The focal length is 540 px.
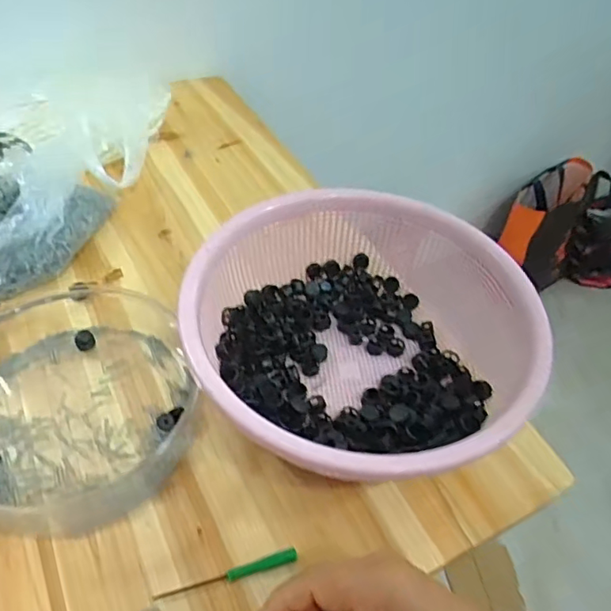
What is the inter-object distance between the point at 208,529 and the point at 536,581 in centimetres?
104.0

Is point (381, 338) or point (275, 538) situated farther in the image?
point (381, 338)

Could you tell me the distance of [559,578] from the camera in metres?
1.156

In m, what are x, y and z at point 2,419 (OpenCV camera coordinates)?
(-0.247, 0.093, 0.440)

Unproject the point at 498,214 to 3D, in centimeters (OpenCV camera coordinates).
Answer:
(57.6, -27.3, 161.1)

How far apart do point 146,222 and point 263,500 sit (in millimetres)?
358

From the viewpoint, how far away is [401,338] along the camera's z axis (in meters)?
0.521

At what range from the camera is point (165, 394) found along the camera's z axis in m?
0.468

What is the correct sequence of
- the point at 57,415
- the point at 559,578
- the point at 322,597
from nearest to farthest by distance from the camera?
the point at 322,597 < the point at 57,415 < the point at 559,578

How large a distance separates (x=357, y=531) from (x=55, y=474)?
0.234 metres

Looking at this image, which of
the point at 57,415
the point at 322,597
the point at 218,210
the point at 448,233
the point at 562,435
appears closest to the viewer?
the point at 322,597

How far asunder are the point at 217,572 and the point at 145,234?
0.375 metres

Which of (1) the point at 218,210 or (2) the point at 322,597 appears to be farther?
(1) the point at 218,210

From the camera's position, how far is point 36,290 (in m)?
0.541

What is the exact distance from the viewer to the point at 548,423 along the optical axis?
1.813 meters

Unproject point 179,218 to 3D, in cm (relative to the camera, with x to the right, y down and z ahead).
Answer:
(-14.8, -10.2, 63.2)

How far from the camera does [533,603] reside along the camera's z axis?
1.135 metres

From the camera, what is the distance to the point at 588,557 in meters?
1.189

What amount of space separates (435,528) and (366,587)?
0.505 feet

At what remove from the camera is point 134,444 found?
43.2cm

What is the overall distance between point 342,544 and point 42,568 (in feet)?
0.690

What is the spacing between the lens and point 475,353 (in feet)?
1.568

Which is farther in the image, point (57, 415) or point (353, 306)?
point (353, 306)
